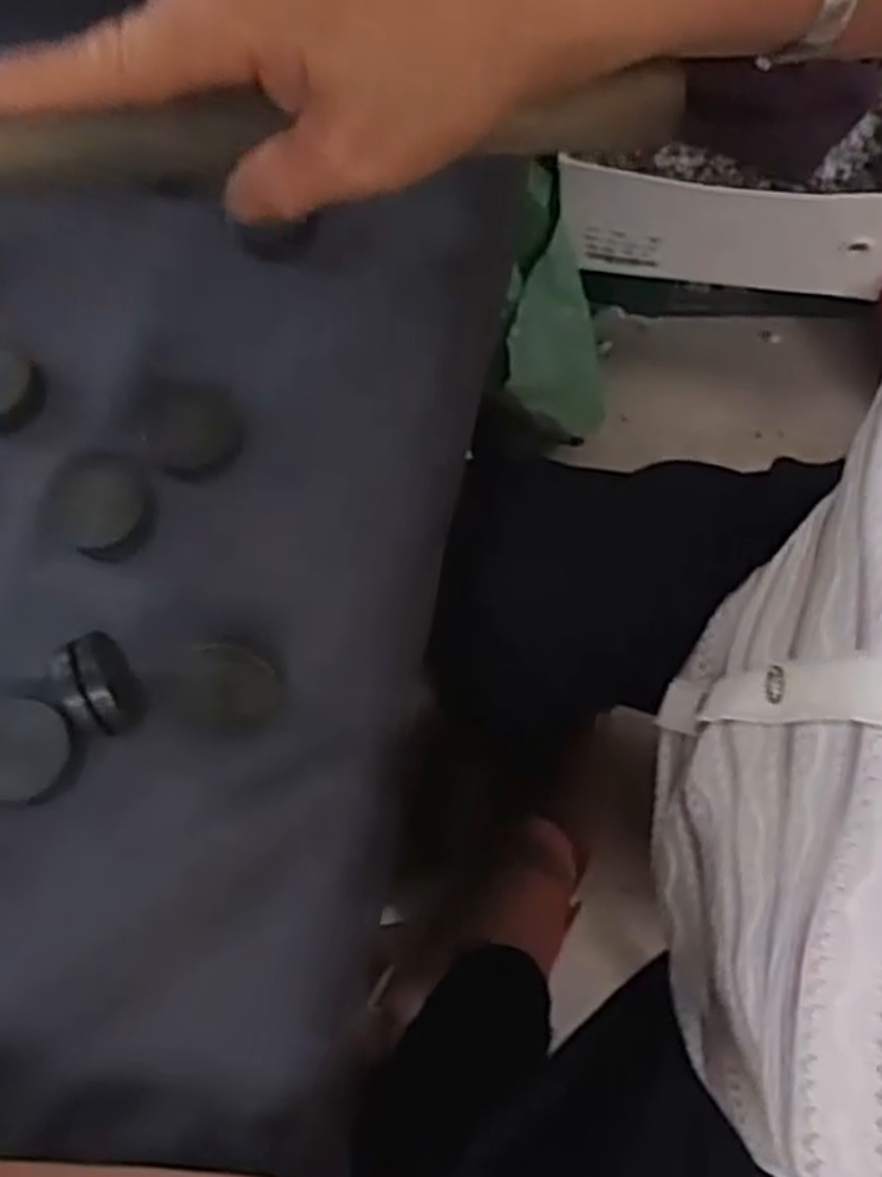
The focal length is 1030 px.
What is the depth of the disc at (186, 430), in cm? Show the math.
Endpoints: (141, 430), (245, 430)
Real size ≈ 3.8 cm
Size in the image = 245 - 141 = 104 px
Distance from the camera = focal length × real size / size in the image = 1030 × 3.8 / 104 = 37.6 cm
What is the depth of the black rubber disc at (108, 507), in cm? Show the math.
Endpoints: (47, 509), (155, 509)
Real size ≈ 3.8 cm
Size in the image = 155 - 47 = 108 px
Distance from the camera = focal length × real size / size in the image = 1030 × 3.8 / 108 = 36.2 cm
